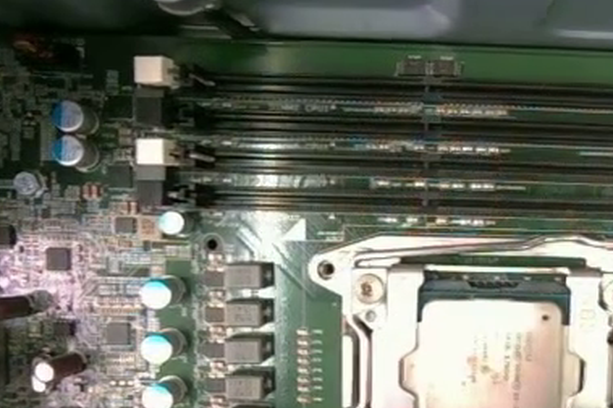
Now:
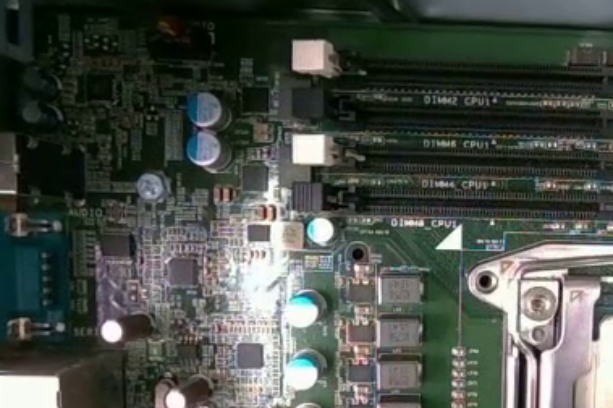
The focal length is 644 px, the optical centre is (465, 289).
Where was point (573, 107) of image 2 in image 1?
[402, 113]
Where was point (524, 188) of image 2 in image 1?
[359, 186]
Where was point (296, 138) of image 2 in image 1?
[139, 142]
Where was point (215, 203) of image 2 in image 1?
[85, 198]
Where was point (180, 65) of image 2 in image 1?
[53, 76]
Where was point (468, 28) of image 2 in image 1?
[307, 43]
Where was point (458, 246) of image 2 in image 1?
[302, 238]
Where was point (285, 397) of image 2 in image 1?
[150, 371]
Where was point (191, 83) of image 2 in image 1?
[64, 92]
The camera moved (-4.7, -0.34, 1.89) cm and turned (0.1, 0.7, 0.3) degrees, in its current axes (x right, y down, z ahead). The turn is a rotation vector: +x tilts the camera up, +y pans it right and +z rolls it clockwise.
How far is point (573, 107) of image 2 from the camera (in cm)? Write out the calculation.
Match in image 1: (402, 113)
Lens distortion: small
Corrected for the turn = (402, 113) rotated by (-0.1, -0.7, -0.3) degrees = (393, 114)
Shift in x = 393 − 573 = -180 px
Pixels from centre = 393 − 465 = -72 px
Depth = (focal length × move right − pixels from centre × move ahead) / shift = (644 × (-4.7) − (-72) × 1.89) / (-180) = (-3026.8 − (-136.08)) / (-180) = -2890.72 / (-180) = 16.1 cm
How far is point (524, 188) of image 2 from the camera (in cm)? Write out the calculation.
Match in image 1: (359, 186)
Lens distortion: small
Corrected for the turn = (359, 186) rotated by (-0.1, -0.7, -0.3) degrees = (350, 188)
Shift in x = 350 − 524 = -174 px
Pixels from centre = 350 − 465 = -115 px
Depth = (focal length × move right − pixels from centre × move ahead) / shift = (644 × (-4.7) − (-115) × 1.89) / (-174) = (-3026.8 − (-217.35)) / (-174) = -2809.45 / (-174) = 16.1 cm
